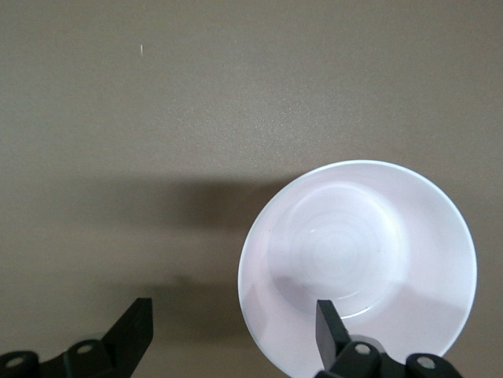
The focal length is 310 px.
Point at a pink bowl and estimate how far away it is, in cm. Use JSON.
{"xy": [357, 260], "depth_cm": 19.5}
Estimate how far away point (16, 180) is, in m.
0.188
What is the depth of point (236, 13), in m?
0.178
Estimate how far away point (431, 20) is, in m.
0.179
